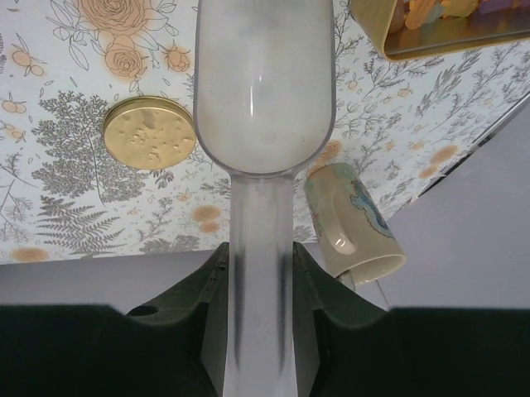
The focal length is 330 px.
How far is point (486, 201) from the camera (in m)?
0.501
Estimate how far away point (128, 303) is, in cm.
49.5
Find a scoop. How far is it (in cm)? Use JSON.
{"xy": [263, 107], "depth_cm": 10.8}
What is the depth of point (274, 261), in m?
0.120
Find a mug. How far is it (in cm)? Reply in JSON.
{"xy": [361, 250], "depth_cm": 35.1}
